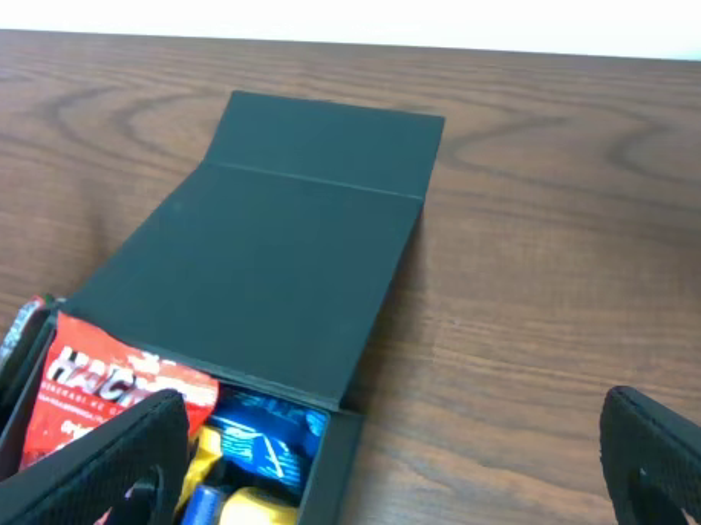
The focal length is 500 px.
Q: What's the remaining forward stroke to the lid at (241, 288)?
A: ~0.216 meters.
Q: Distance the end effector must still advance to draw even with the long snack bar packet?
A: ~0.171 meters.
Q: how far is the lid at (241, 288) off the gripper centerline, left or right?
A: Left by 0.098 meters.
Q: distance left right from fingers to the long snack bar packet?
A: Left by 0.178 meters.
